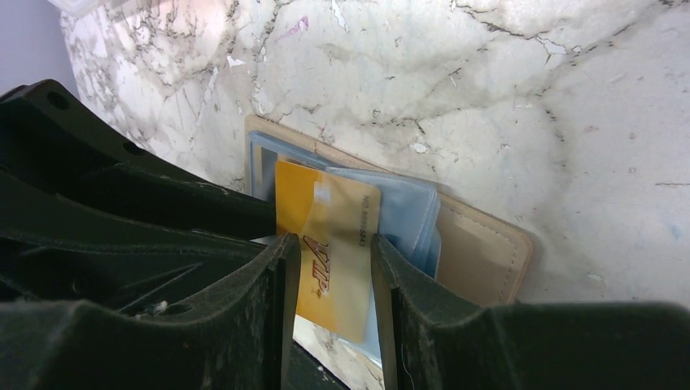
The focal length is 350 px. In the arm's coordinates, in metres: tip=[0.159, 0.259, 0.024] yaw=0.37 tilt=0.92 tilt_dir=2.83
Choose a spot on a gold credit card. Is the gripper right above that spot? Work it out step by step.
Gold credit card: at (326, 203)
Where the gripper would land: (348, 235)
Error right in the image: about -0.010 m
Error up in the image: about 0.013 m
Image right, in the arm's axes = (cos(yaw), sin(yaw)) = (cos(0.37), sin(0.37)) = (0.932, 0.362)
Image up, in the arm's axes = (-sin(yaw), cos(yaw)) = (-0.362, 0.932)
Move = error right * image right + error up * image up = -0.010 * (0.932, 0.362) + 0.013 * (-0.362, 0.932) = (-0.014, 0.008) m
Target = tip + move = (0.159, 0.259) + (-0.014, 0.008) = (0.145, 0.267) m
Distance to move = sqrt((-0.014)^2 + 0.008^2) = 0.016 m
Lined up (within 0.02 m)? 0.016 < 0.02, so yes
